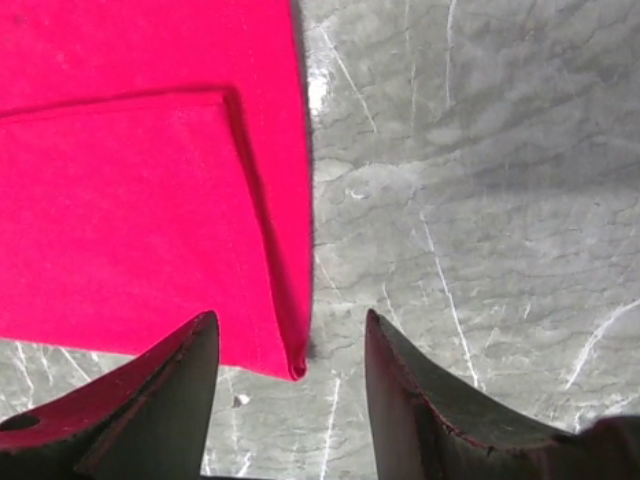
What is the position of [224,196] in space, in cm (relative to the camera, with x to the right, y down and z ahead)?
(-3.4, -1.5, 19.0)

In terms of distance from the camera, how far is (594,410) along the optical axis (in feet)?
0.710

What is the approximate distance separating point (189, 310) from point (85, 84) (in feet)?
0.329

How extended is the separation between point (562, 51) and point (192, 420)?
0.428 ft

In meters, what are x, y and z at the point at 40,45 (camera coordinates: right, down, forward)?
(-0.093, -0.064, 0.177)

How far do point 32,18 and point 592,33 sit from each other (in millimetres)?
166

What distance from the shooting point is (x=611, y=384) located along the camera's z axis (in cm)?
20.6

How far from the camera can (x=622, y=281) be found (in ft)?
0.586

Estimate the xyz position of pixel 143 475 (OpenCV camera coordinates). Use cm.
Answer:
(-2.8, 3.7, 8.3)

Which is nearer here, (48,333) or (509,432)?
(509,432)

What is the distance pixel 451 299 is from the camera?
200mm

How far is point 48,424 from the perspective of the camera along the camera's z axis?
0.237 ft

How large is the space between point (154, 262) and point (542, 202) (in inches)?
5.86

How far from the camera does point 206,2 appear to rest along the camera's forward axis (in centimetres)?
15.6

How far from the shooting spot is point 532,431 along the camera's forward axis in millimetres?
68

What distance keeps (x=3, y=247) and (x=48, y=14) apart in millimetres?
117

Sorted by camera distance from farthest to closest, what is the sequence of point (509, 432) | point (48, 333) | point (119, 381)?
point (48, 333) > point (119, 381) > point (509, 432)

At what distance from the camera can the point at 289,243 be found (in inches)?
7.82

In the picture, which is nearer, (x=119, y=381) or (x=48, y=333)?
(x=119, y=381)

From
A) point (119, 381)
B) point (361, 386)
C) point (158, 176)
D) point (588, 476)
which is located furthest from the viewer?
point (361, 386)

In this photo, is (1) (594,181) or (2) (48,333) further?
(2) (48,333)

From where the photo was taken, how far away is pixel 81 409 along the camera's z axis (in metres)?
0.081

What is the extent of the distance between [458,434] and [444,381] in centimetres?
2.9
